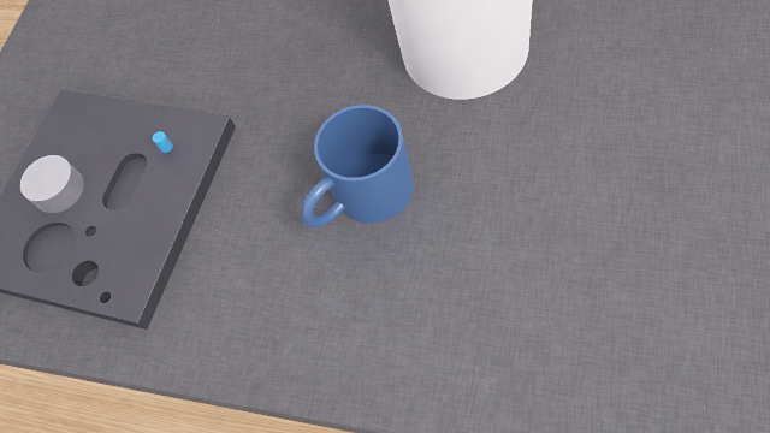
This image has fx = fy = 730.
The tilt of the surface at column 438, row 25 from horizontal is 89°.
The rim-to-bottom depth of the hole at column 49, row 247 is 7 mm.
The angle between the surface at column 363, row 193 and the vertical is 0°.
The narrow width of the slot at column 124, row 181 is 29 mm.
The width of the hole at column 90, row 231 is 11 mm.
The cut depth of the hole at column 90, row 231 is 6 mm.
